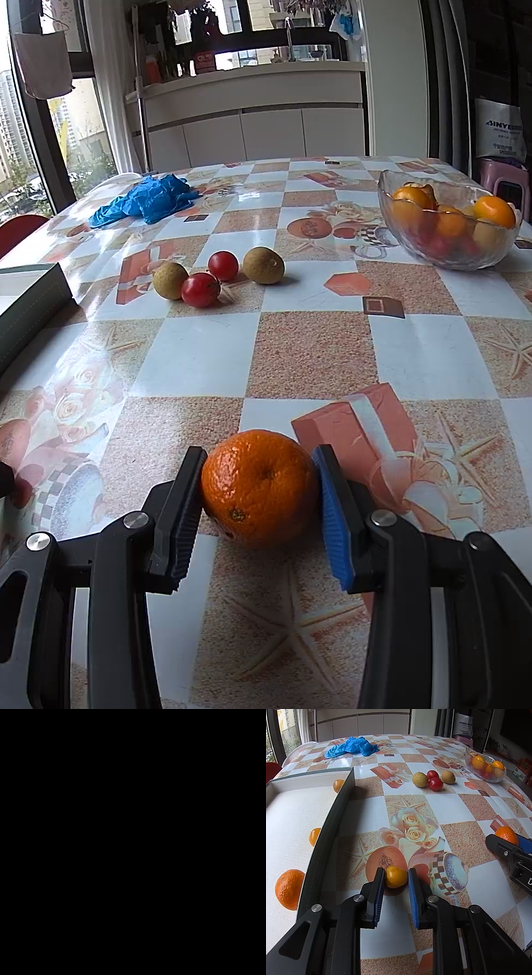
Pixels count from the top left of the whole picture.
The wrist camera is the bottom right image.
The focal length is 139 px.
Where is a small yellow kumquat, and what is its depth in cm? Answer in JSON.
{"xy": [395, 876], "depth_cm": 11.2}
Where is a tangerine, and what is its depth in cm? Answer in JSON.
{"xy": [289, 888], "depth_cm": 7.7}
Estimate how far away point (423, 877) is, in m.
0.129
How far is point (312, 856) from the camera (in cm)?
9.6
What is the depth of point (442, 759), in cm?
32.8
